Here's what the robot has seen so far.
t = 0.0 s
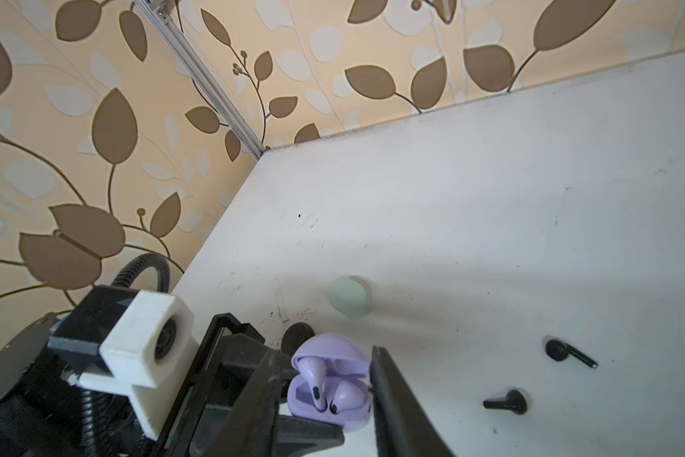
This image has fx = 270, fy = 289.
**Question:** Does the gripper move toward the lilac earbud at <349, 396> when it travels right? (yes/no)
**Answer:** yes

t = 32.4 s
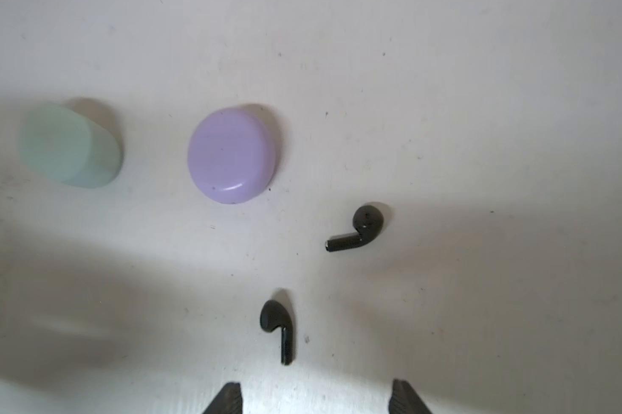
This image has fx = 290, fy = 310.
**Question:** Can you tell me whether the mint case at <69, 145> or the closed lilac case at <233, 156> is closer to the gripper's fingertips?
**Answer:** the closed lilac case

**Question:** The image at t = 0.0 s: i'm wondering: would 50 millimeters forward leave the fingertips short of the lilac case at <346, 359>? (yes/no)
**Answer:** no

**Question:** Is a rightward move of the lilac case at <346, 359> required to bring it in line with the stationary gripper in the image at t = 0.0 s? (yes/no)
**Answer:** no

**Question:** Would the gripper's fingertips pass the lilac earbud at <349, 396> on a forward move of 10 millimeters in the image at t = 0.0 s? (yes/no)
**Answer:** no

